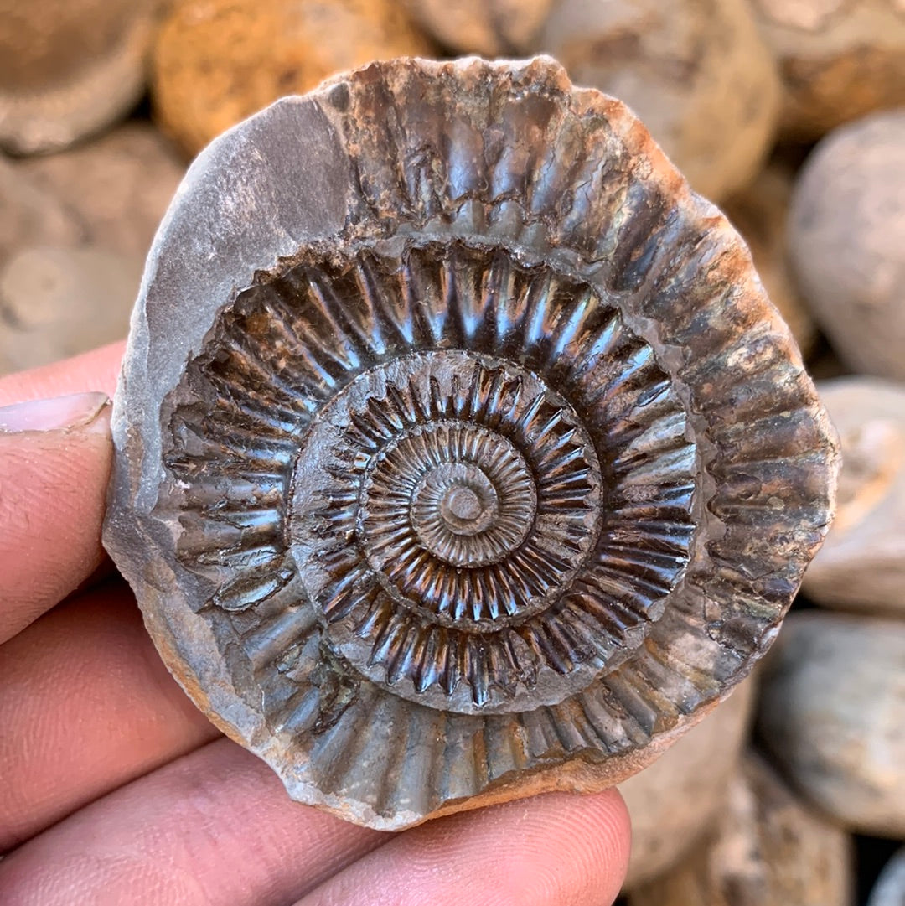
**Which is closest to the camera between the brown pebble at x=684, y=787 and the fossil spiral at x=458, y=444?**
The fossil spiral

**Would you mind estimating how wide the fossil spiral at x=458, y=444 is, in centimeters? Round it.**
Roughly 7 cm

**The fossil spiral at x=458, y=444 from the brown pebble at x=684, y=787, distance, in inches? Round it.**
Roughly 3 in

